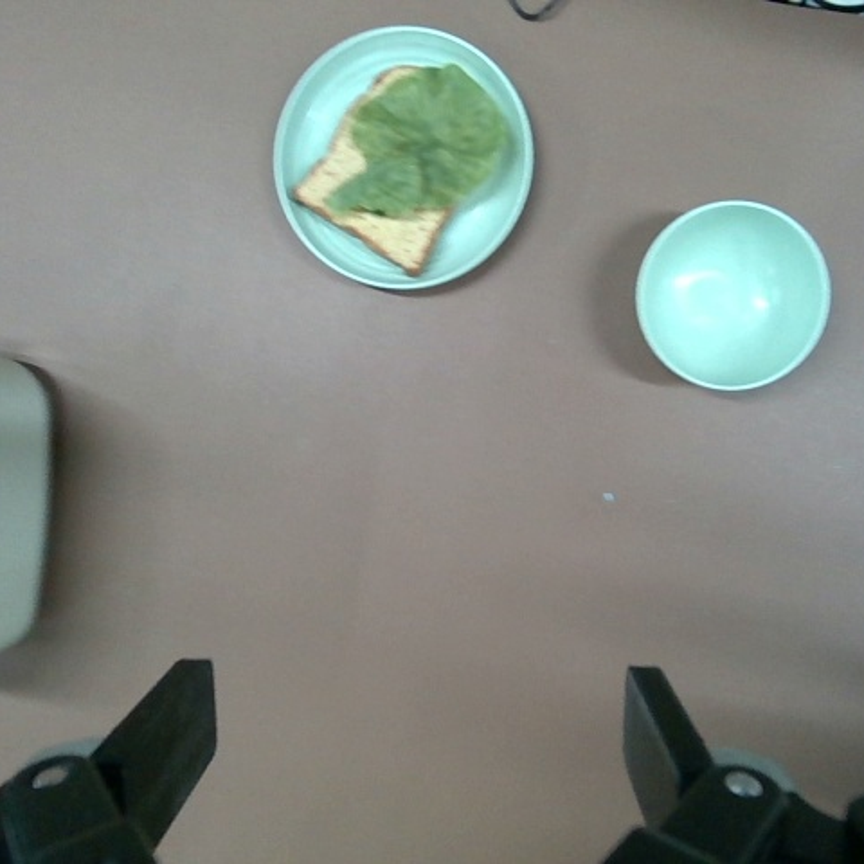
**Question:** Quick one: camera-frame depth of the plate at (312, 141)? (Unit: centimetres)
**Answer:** About 55.4 cm

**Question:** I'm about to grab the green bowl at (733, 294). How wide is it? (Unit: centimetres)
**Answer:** About 14.1 cm

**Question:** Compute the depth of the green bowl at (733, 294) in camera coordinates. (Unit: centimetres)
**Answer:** About 54.4 cm

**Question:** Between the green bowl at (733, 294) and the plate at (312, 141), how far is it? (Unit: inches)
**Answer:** About 14.0 in

